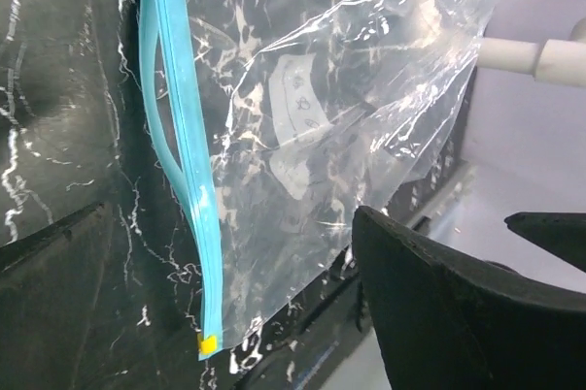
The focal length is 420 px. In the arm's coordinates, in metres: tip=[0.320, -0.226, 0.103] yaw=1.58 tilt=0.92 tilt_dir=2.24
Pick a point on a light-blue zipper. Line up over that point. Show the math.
Light-blue zipper: at (165, 20)
Where the gripper would land: (106, 154)
Gap right in the image: about 0.025 m
Gap up in the image: about 0.062 m
Image right, in the arm's axes = (cos(yaw), sin(yaw)) = (cos(1.58), sin(1.58)) = (-0.009, 1.000)
Image up, in the arm's axes = (-sin(yaw), cos(yaw)) = (-1.000, -0.009)
Move = gap right * image right + gap up * image up = 0.025 * (-0.009, 1.000) + 0.062 * (-1.000, -0.009) = (-0.062, 0.024) m
Goal = tip + move = (0.320, -0.226) + (-0.062, 0.024) = (0.258, -0.202) m
Length of the move = sqrt((-0.062)^2 + 0.024^2) = 0.066 m
Lined up before the move (within 0.02 m)? 0.066 >= 0.02, so no
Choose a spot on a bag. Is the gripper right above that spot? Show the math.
Bag: at (305, 75)
Where the gripper would land: (106, 154)
Gap right in the image: about 0.161 m
Gap up in the image: about 0.020 m
Image right, in the arm's axes = (cos(yaw), sin(yaw)) = (cos(1.58), sin(1.58)) = (-0.009, 1.000)
Image up, in the arm's axes = (-sin(yaw), cos(yaw)) = (-1.000, -0.009)
Move = gap right * image right + gap up * image up = 0.161 * (-0.009, 1.000) + 0.020 * (-1.000, -0.009) = (-0.021, 0.161) m
Goal = tip + move = (0.320, -0.226) + (-0.021, 0.161) = (0.299, -0.065) m
Length of the move = sqrt((-0.021)^2 + 0.161^2) = 0.162 m
Lined up (within 0.02 m)? 0.162 >= 0.02, so no
